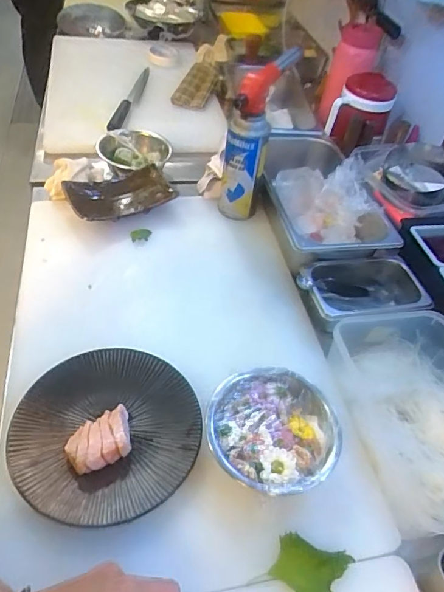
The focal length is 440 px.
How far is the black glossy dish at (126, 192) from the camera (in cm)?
75.0
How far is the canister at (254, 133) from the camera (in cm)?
72.4
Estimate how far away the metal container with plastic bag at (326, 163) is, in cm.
77.1
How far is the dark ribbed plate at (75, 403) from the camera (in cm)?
48.3
